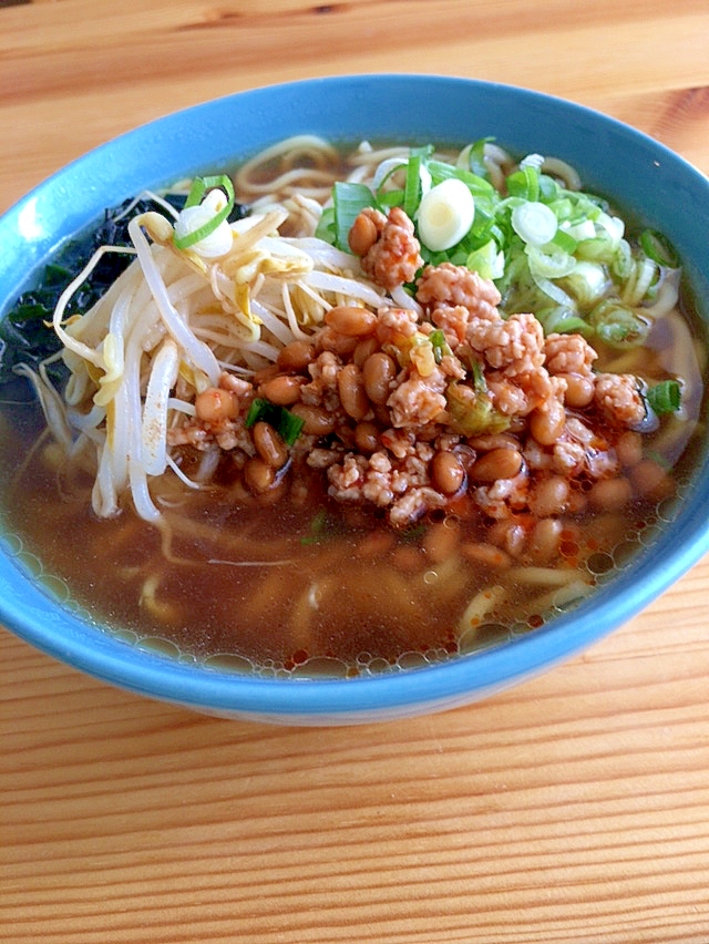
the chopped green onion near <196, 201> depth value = 0.327 m
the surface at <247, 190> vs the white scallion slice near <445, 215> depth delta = 0.073 m
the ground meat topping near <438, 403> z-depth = 0.306 m
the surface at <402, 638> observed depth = 0.304 m
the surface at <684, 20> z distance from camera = 0.462 m
